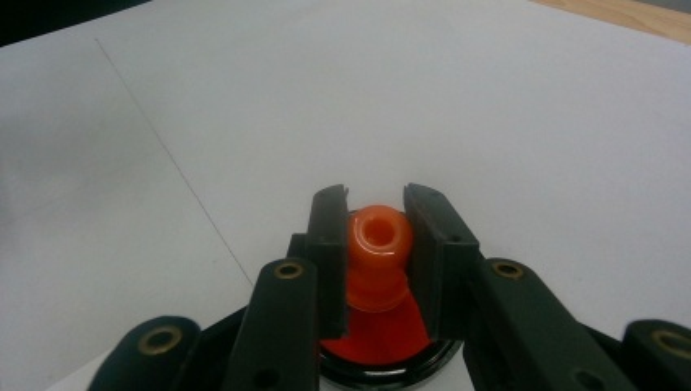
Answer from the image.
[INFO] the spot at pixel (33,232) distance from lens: 0.175 m
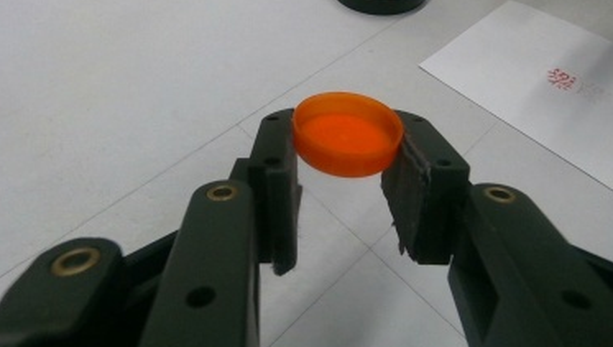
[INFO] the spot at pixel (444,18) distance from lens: 0.232 m
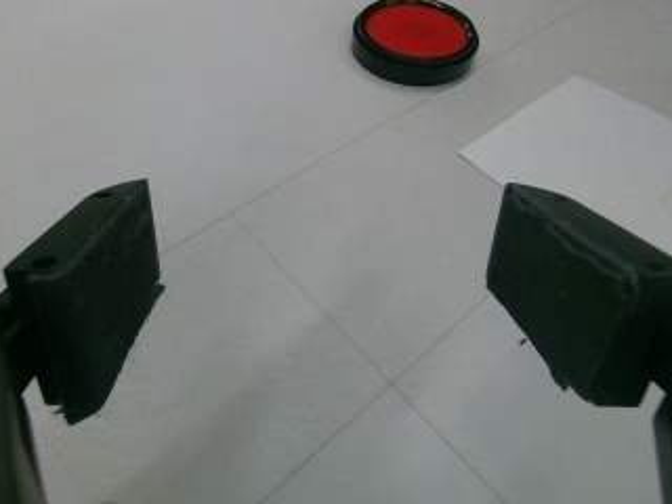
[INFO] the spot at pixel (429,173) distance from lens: 0.211 m
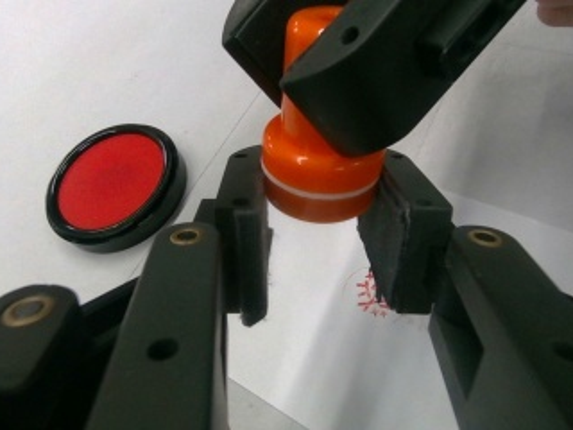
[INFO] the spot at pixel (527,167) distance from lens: 0.161 m
